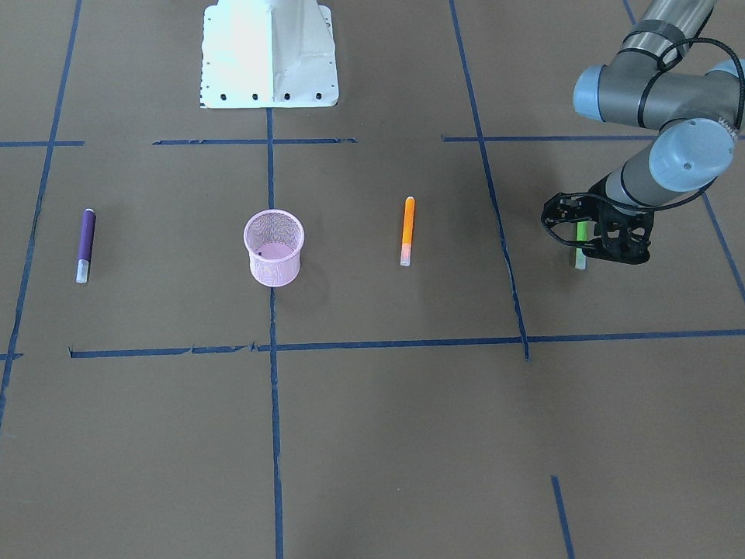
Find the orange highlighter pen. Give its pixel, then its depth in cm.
(408, 231), 92.1 cm
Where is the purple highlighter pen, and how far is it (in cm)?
(88, 223), 89.9 cm
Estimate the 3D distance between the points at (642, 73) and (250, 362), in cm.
68.5
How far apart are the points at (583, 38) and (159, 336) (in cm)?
106.1
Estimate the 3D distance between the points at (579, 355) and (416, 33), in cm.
72.7
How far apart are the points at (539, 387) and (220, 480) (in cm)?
50.0
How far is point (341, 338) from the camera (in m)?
0.844
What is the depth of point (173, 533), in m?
0.725
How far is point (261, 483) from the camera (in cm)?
75.3
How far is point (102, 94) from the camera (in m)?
1.021
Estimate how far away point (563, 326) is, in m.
0.876
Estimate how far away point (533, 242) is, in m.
0.928
